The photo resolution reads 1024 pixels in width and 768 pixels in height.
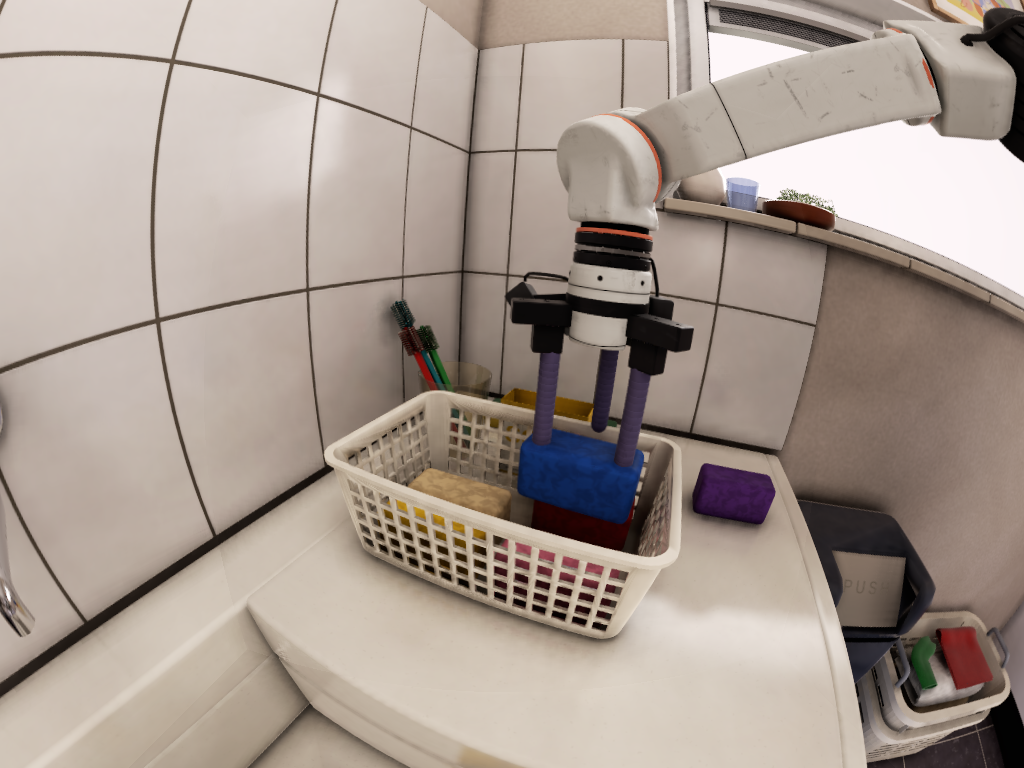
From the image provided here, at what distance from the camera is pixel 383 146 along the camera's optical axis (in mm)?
481

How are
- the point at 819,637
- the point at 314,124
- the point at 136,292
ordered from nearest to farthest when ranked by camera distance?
the point at 136,292
the point at 819,637
the point at 314,124

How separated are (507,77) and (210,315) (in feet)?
2.269

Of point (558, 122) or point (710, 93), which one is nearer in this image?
point (710, 93)

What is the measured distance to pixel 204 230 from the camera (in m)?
0.280

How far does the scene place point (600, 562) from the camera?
0.833ft

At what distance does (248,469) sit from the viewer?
1.262 feet

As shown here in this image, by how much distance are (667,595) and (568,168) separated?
1.357 feet

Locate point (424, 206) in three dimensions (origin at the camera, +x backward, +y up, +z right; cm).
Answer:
(-61.3, 30.3, -15.0)

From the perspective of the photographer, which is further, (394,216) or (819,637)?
(394,216)

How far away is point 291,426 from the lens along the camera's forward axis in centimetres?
44.5

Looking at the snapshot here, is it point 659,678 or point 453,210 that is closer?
point 659,678

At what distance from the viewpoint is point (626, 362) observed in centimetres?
71.3

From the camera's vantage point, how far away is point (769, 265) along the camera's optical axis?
0.559m

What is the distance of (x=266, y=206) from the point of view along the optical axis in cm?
34.1

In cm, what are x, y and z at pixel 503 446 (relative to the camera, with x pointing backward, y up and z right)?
(-48.6, -7.8, -1.1)

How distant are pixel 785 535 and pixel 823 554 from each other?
164mm

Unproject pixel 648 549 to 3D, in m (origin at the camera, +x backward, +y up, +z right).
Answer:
(-0.327, -0.154, 0.127)

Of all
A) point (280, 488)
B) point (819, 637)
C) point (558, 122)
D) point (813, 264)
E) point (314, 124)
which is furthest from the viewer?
point (558, 122)

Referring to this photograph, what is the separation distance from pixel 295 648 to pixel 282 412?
0.912 feet

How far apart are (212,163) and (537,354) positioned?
638 millimetres

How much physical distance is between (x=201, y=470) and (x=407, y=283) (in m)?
0.428

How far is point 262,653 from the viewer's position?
29.4 cm
